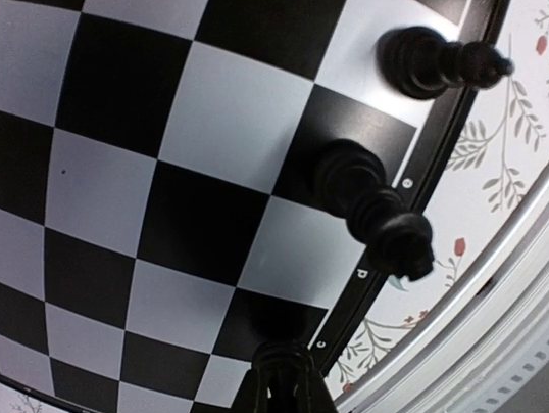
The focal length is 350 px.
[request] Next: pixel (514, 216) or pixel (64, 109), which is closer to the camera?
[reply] pixel (64, 109)
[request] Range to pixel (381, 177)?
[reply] 0.085 m
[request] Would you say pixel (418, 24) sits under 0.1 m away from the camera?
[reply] yes
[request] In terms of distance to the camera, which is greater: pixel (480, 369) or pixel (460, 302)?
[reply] pixel (480, 369)
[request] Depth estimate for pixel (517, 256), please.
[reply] 0.132 m
